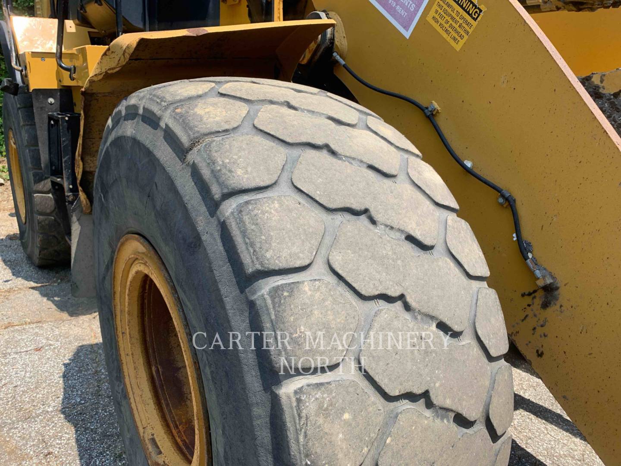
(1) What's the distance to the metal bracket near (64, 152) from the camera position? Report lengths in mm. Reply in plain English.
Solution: The camera sees the metal bracket near (64, 152) at a depth of 4226 mm.
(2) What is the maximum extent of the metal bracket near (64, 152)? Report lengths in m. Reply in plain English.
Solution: The longest side of the metal bracket near (64, 152) is approximately 0.506 m.
